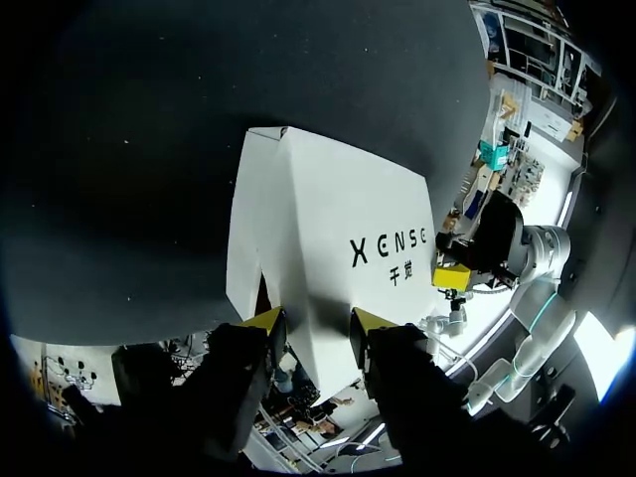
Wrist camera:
The camera is separated from pixel (385, 135) by 197 millimetres.
Seen from the camera, the lid near (338, 229) lies at a depth of 103 millimetres.
Of pixel (434, 90) and pixel (163, 104), the one with the larger depth is pixel (434, 90).
